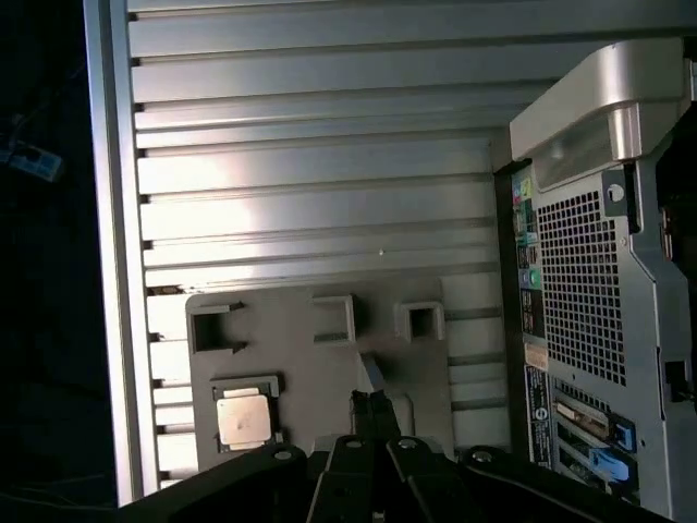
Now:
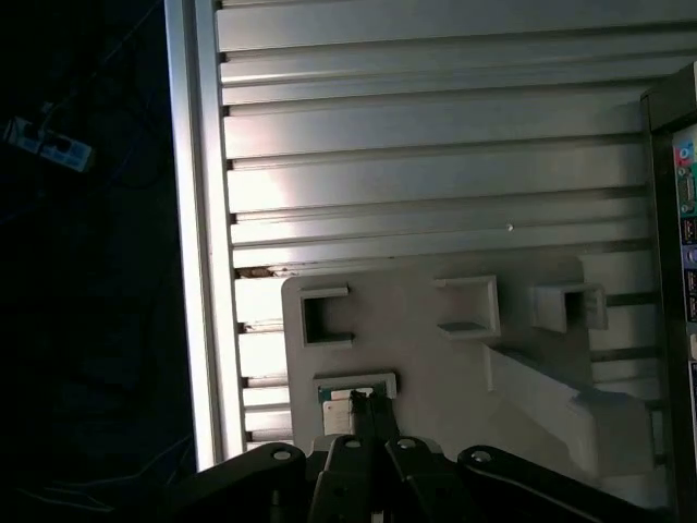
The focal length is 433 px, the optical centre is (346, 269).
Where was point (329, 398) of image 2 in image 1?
[222, 396]
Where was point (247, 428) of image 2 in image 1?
[158, 423]
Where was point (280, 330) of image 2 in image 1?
[185, 339]
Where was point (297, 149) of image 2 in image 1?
[202, 186]
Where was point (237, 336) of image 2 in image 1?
[149, 344]
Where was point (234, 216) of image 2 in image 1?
[147, 242]
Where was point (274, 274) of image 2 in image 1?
[183, 291]
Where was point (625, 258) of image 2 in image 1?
[479, 278]
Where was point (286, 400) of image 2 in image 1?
[190, 399]
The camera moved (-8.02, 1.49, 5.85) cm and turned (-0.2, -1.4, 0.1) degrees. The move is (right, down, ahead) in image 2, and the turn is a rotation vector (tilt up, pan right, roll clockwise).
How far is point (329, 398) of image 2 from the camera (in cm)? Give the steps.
In image 1: (222, 396)
Lens distortion: small
Without the rotation = (222, 396) rotated by (0.2, 1.4, -0.1) degrees = (234, 394)
Parallax in x = 234 - 329 = -95 px
Pixels from centre = 234 - 346 = -112 px
Depth = (focal length × move right - pixels from centre × move ahead) / parallax = (433 × (-8.02) - (-112) × 5.85) / (-95) = (-3472.66 - (-655.2)) / (-95) = -2817.46 / (-95) = 29.7 cm
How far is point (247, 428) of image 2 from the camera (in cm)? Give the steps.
In image 1: (158, 423)
Lens distortion: small
Without the rotation = (158, 423) rotated by (0.2, 1.4, -0.1) degrees = (171, 420)
Parallax in x = 171 - 247 = -76 px
Pixels from centre = 171 - 346 = -175 px
Depth = (focal length × move right - pixels from centre × move ahead) / parallax = (433 × (-8.02) - (-175) × 5.85) / (-76) = (-3472.66 - (-1023.75)) / (-76) = -2448.91 / (-76) = 32.2 cm
